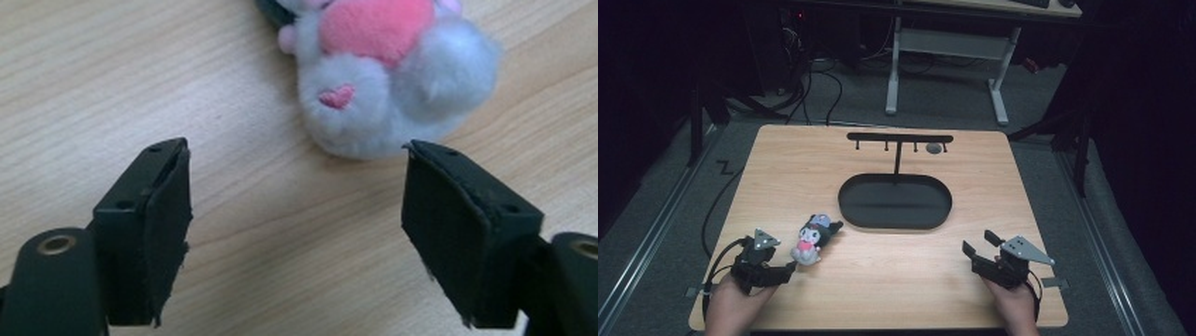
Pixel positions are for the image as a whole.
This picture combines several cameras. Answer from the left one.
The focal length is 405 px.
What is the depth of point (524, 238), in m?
0.068
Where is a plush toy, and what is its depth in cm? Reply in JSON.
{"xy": [368, 52], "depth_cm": 10.7}
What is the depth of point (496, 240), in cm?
6.8
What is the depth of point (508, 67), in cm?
15.6
